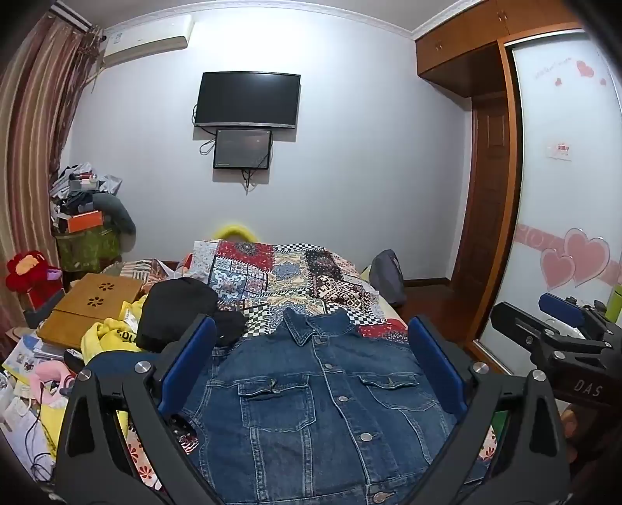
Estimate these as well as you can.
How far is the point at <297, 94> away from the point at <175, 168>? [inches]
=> Around 41.0 inches, point to point.
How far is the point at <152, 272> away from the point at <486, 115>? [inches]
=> Around 113.7 inches, point to point.
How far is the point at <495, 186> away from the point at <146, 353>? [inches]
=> Around 96.4 inches, point to point.
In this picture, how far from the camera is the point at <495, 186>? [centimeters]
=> That's 157.1 centimeters.
